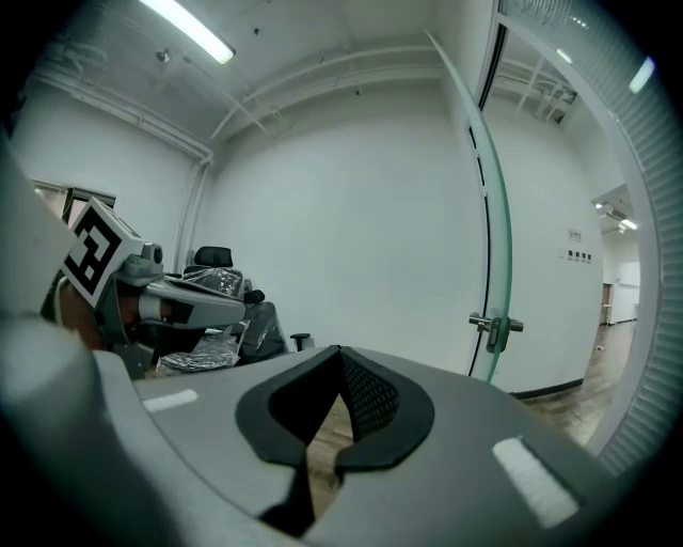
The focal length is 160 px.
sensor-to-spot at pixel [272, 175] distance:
1.63 metres
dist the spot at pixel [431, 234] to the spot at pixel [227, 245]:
2.22 metres
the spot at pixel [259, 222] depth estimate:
1.63 metres
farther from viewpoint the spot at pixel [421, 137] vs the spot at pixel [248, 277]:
The spot at pixel [248, 277]
